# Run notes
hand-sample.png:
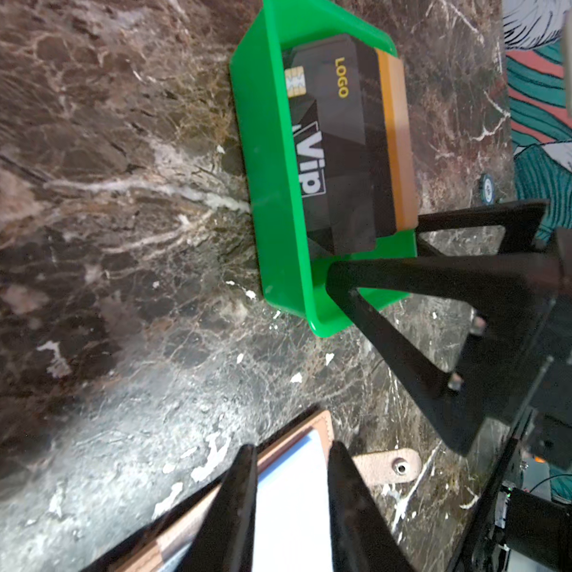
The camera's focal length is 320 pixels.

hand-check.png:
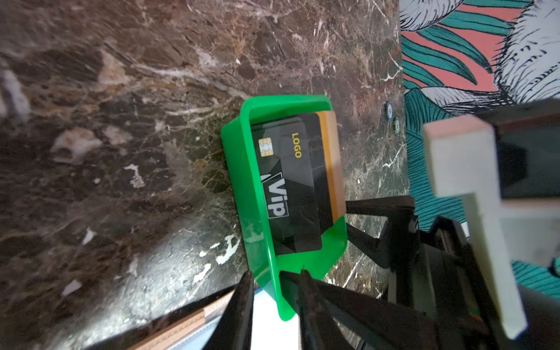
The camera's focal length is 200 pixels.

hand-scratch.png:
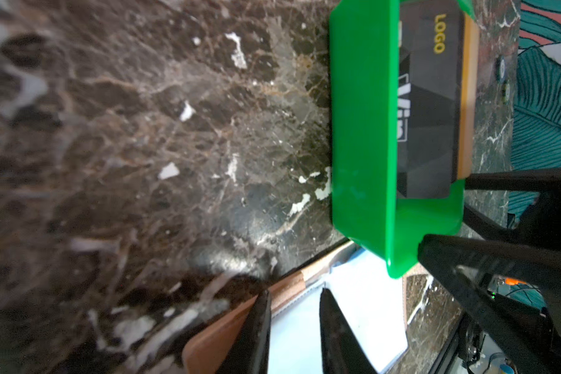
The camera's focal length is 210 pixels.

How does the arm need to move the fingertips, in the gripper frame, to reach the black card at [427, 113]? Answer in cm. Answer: 6.9 to the right, then 6.8 up, then 4.6 forward
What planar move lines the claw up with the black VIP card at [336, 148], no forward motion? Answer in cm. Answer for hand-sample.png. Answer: 2.3 to the right, then 7.1 up
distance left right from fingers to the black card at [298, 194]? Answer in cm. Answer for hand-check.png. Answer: 1.8 to the right
